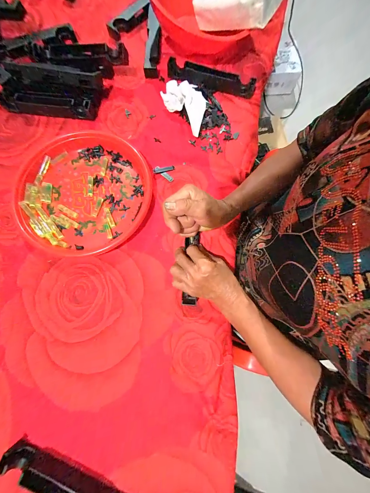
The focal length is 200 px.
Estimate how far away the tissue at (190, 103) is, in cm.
42.3
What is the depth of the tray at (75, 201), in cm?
38.4
